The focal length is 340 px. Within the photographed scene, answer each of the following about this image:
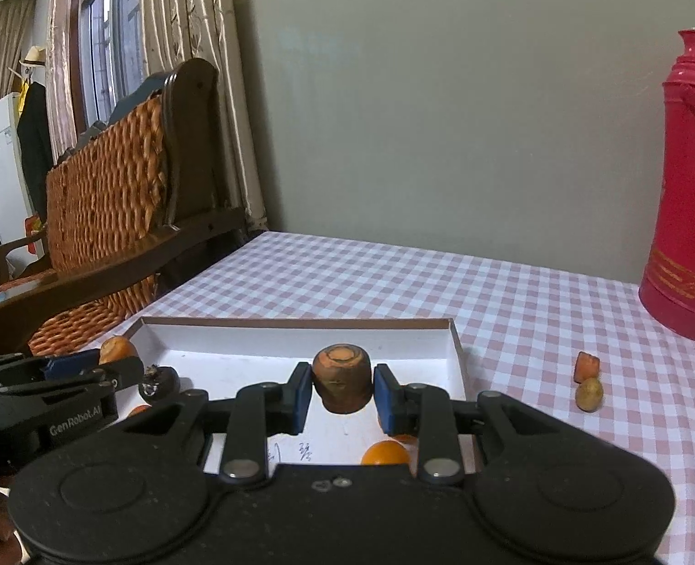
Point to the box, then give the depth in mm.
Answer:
(456, 345), 257 mm

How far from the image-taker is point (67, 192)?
1.032m

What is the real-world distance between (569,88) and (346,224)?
1.519 ft

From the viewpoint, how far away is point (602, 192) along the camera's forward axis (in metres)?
0.371

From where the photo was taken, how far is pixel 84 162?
85.2 cm

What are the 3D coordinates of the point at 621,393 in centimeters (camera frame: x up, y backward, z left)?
(-9.8, -22.0, -24.9)

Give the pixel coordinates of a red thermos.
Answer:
(684,186)

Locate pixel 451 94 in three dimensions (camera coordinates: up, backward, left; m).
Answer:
(0.282, -0.437, -0.156)

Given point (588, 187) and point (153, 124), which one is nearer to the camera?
point (588, 187)

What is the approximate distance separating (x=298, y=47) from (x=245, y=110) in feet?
0.562

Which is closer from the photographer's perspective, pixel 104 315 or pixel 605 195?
pixel 605 195

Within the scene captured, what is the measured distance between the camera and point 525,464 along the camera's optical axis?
53 mm

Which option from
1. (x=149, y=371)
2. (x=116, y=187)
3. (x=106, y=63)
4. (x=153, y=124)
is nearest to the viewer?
(x=149, y=371)

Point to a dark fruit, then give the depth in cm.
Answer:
[159,382], 26.6 cm

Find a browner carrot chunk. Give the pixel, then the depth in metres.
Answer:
[342,382], 0.132 metres

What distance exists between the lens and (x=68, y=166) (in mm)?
998

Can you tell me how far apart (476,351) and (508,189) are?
10.93 inches

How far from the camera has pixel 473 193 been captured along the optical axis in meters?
0.489

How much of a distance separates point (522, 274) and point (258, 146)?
0.574 m

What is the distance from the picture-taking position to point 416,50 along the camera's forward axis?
42.9 centimetres

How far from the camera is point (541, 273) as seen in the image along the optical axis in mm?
424

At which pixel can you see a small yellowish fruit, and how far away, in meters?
[588, 393], 0.208 meters
